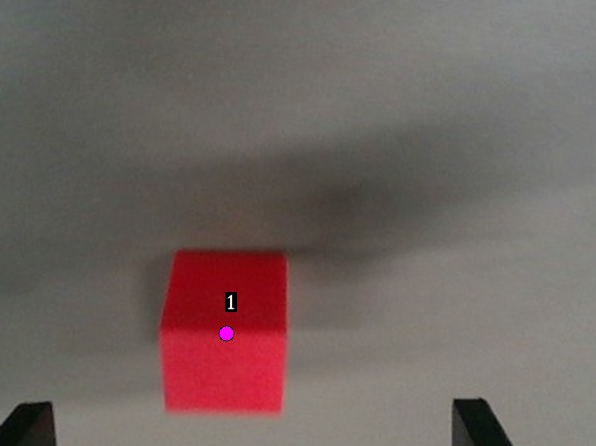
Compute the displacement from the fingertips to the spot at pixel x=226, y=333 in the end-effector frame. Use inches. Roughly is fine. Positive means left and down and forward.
(0, 0, 1)
